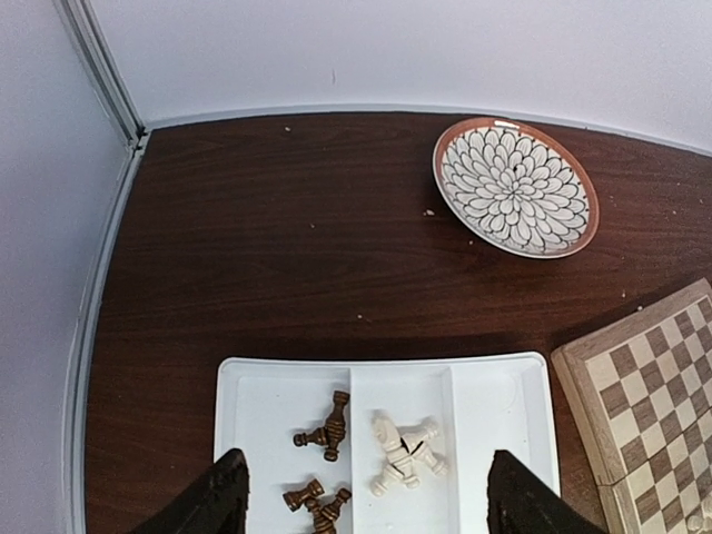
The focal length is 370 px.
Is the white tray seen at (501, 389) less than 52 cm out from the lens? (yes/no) Yes
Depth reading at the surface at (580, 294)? 36.6 cm
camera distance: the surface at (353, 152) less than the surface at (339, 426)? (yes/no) No
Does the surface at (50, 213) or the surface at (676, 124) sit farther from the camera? The surface at (676, 124)
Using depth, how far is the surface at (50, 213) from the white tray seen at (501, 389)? 49.9 cm
